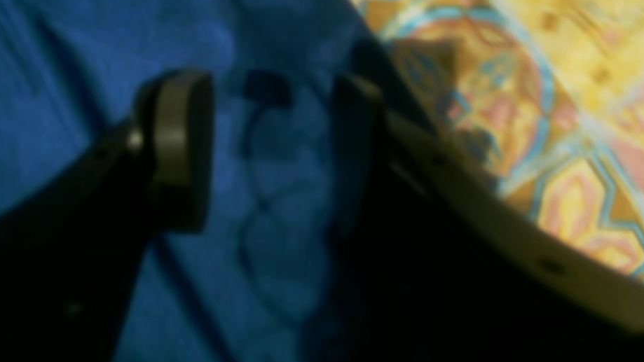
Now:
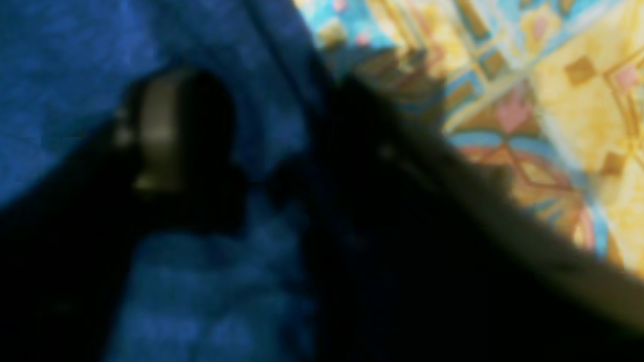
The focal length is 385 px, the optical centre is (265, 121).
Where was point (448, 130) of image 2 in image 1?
[421, 10]
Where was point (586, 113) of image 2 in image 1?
out of view
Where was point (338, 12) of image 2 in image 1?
out of view
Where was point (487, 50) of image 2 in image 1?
out of view
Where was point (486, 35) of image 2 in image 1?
out of view
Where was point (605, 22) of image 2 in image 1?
out of view
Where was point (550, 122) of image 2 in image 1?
out of view
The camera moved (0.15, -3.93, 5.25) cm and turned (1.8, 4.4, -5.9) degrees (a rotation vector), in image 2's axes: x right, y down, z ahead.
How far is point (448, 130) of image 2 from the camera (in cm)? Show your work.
In image 1: (421, 10)
Lens distortion: small
With the camera's turn undone = (421, 10) rotated by (-1.8, -4.4, 5.9) degrees = (396, 40)
Shift in y = 40 - 130 = -90 px
Pixels from centre = 40 - 121 = -81 px
Depth = (focal length * move down - pixels from centre * move ahead) / shift = (385 * (-3.93) - (-81) * 5.25) / (-90) = (-1513.05 - (-425.25)) / (-90) = -1087.8 / (-90) = 12.1 cm
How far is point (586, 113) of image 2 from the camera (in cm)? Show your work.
In image 1: out of view, so can't triangulate
Depth: about 12.0 cm
